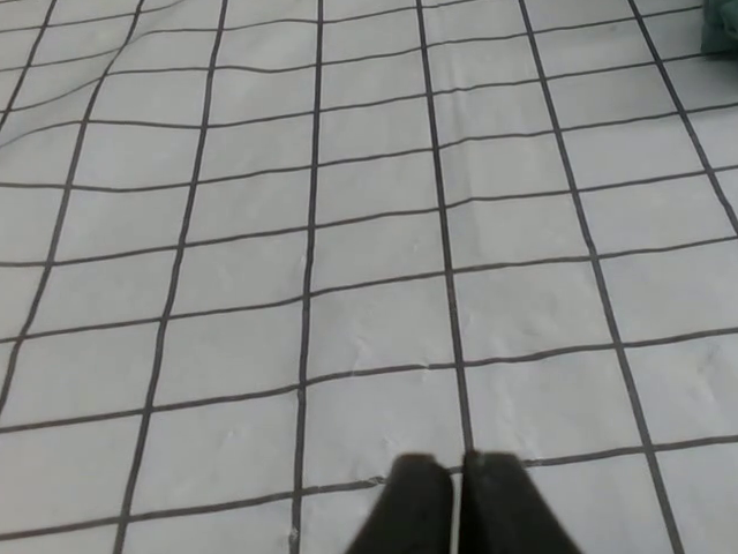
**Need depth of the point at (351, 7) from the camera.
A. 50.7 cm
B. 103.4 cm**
A.

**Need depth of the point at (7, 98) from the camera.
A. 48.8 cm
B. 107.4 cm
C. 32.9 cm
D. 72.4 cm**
A.

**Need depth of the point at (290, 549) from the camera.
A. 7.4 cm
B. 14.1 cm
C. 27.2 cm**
C.

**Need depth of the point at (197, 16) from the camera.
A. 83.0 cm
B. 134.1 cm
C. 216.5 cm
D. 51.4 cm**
D.

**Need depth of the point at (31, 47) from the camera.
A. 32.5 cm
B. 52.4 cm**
B.

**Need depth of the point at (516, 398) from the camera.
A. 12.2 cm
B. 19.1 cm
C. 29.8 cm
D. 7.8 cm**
C.

